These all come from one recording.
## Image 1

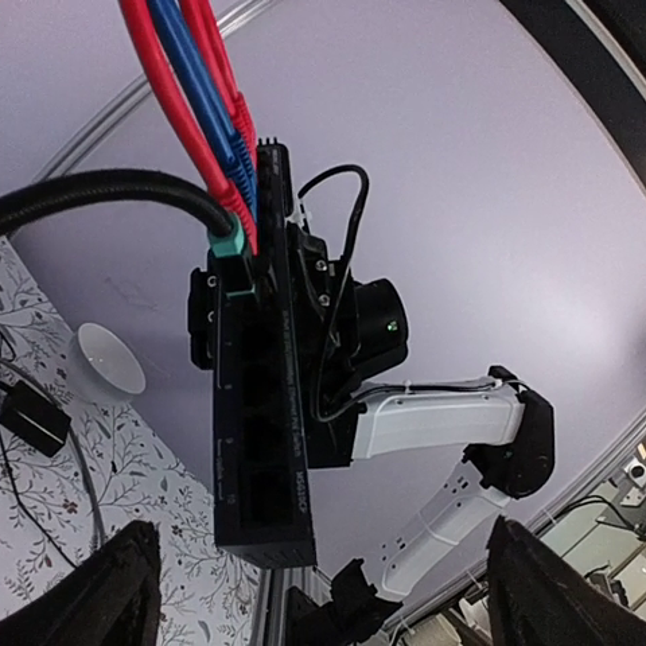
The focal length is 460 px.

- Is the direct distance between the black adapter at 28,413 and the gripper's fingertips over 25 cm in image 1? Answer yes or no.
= Yes.
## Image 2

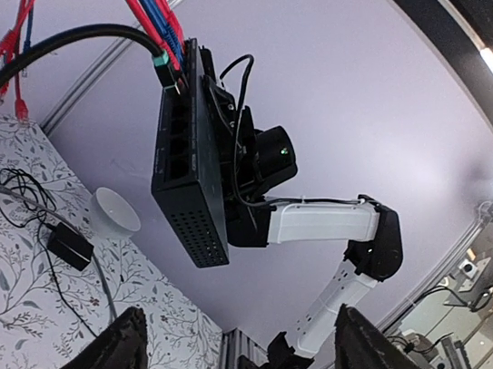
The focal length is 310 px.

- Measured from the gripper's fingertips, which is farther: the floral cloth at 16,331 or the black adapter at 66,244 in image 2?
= black adapter
